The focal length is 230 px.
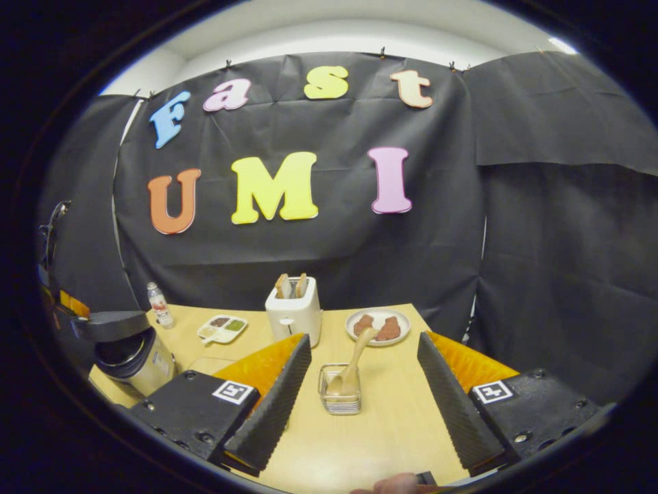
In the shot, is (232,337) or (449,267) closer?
(232,337)

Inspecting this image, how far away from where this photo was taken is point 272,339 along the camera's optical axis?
60.7 centimetres

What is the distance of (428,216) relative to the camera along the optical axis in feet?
2.83

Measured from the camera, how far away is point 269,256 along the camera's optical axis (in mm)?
876

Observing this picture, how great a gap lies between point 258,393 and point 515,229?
971mm

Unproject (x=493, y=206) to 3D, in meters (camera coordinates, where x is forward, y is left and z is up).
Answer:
(0.762, -0.721, 0.216)

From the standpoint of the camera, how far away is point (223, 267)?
0.86 metres

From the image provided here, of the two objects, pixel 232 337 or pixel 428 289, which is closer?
pixel 232 337

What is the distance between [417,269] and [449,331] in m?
0.46

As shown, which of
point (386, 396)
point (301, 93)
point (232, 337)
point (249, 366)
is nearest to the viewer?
point (249, 366)

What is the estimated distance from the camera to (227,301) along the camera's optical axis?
88.0 cm

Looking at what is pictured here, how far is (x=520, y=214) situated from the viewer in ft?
2.00

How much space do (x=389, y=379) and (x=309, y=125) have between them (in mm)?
1040

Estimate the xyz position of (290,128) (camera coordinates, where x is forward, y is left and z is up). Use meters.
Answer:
(0.807, 0.182, 0.567)

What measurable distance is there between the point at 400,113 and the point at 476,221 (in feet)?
2.19

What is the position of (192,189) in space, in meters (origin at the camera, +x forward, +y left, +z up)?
(0.794, 0.607, 0.282)

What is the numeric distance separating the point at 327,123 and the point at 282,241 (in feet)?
1.97

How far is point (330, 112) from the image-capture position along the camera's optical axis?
0.80m

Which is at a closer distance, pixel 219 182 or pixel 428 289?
pixel 219 182

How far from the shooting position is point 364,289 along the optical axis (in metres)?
0.91

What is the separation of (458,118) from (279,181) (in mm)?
926

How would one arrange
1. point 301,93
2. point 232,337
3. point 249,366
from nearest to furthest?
point 249,366 < point 232,337 < point 301,93

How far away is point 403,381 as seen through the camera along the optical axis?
1.280ft
